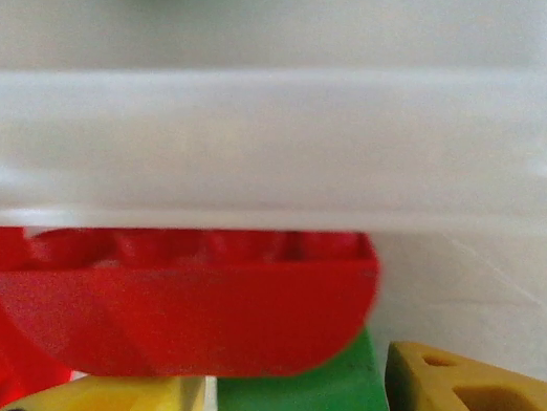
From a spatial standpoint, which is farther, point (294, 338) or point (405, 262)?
point (405, 262)

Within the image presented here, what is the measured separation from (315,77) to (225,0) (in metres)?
0.02

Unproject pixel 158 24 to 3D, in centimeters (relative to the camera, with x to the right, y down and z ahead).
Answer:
(-2.4, -3.8, 8.8)

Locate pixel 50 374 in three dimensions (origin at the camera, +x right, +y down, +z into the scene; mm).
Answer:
(-47, 36, 88)

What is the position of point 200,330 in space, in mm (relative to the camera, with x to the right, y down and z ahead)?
(-11, 20, 64)

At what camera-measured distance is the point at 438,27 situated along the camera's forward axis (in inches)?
3.23

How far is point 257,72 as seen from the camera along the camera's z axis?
8.8 centimetres

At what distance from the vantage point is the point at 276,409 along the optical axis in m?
0.07

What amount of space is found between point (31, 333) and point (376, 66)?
0.263 ft

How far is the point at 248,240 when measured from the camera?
62 millimetres

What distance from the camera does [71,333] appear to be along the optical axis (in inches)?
2.59

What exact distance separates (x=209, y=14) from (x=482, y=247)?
7.8 centimetres

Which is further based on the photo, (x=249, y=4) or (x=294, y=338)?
(x=249, y=4)

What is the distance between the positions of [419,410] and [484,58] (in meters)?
0.07

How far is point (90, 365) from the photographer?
6.7 cm

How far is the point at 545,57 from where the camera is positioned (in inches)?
3.19

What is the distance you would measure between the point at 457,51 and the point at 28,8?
9.2 cm

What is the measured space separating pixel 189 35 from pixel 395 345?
0.259ft

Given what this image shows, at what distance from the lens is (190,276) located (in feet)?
0.20

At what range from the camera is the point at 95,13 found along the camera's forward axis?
8.9 cm
